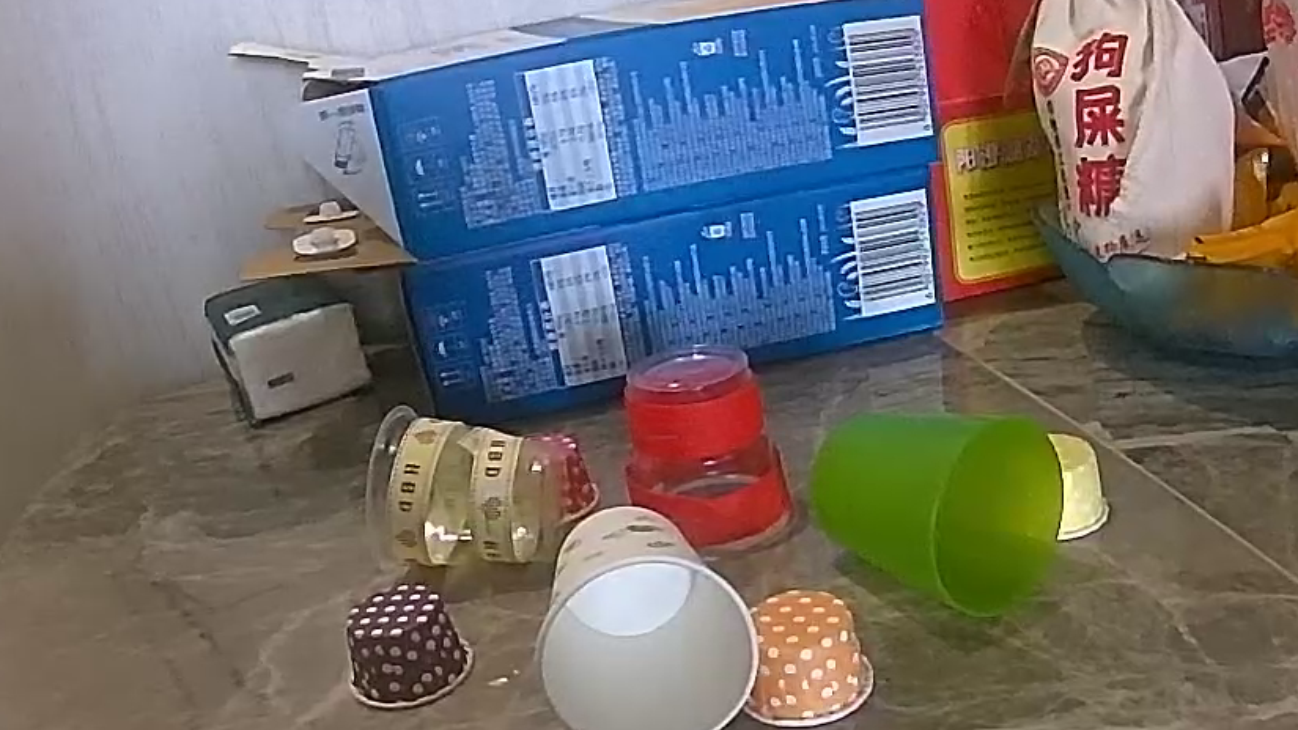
> If you swept your gaze across the photo from one side edge to the other, which edge, right or left, should you start from to reach the green plastic cup located at <938, 508> as late as possible?
Left
> Is it wrong to say that the green plastic cup located at <938, 508> sits left of the white paper cup located at <642, 650> from the camera's point of view?
Yes
> Could the gripper sweep through the whole left half of the photo and hit the dark dotted cup located at <406, 647>?
Yes
> Suppose the image is mirrored top-to-bottom; is the dark dotted cup located at <406, 647> then positioned higher in it than the green plastic cup located at <938, 508>?
Yes
> Would lifting the dark dotted cup located at <406, 647> straight up in the picture leave it on the left side of the image?
Yes
